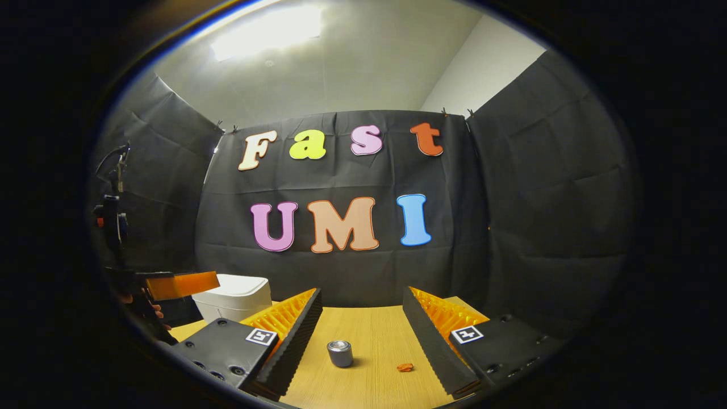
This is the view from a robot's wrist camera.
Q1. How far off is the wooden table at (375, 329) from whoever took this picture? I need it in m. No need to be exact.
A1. Roughly 0.63 m from the viewpoint.

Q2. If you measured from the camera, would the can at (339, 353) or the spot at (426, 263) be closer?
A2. The can at (339, 353) is the nearer one.

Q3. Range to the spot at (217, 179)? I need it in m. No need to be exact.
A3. Somewhere near 0.93 m.

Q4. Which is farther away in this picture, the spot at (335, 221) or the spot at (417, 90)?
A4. That would be the spot at (417, 90).

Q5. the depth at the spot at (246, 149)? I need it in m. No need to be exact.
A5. Approximately 1.01 m.

